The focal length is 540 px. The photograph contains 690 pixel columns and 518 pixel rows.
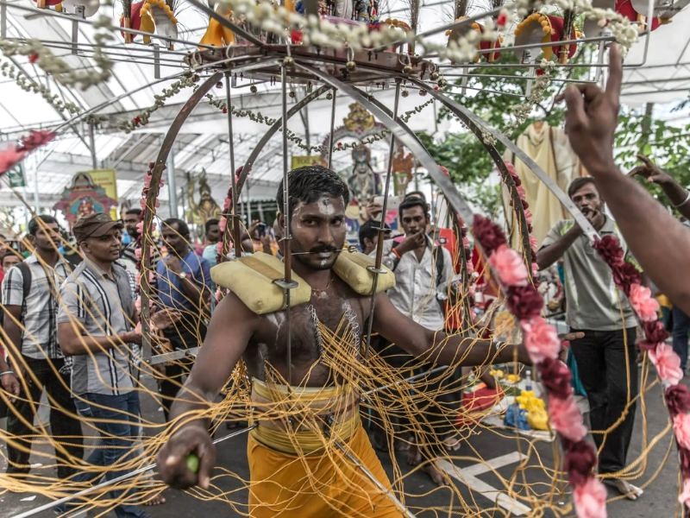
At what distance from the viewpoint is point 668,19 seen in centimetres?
188

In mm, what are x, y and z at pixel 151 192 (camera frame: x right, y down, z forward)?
(-790, -269, 2223)

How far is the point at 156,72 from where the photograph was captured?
1939 millimetres

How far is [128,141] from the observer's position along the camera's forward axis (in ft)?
59.8

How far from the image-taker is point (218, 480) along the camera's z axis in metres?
3.69

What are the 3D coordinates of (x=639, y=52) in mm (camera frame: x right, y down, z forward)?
(4303, -3018, 7961)

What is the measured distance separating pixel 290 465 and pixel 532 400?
2.91 m

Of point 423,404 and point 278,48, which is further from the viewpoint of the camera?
point 423,404

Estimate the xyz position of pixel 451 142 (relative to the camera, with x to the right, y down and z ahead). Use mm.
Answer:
(1753, -1909, 8969)

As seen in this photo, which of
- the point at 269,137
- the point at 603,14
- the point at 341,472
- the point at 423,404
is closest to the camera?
the point at 603,14

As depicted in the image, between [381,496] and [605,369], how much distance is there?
224 centimetres

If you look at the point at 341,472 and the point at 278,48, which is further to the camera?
the point at 341,472

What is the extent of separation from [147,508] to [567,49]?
11.0ft

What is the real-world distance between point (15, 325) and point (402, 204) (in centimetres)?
267

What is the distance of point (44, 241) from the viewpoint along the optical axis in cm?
342

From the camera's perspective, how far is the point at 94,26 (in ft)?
3.45

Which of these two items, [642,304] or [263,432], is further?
[263,432]

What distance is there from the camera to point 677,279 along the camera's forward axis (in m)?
1.06

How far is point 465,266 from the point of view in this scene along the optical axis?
255cm

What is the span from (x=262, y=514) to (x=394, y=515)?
1.51 feet

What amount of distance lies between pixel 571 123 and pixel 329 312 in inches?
44.3

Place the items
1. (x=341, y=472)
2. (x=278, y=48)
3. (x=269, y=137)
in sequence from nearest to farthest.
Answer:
(x=278, y=48) → (x=341, y=472) → (x=269, y=137)

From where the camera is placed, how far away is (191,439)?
128 cm
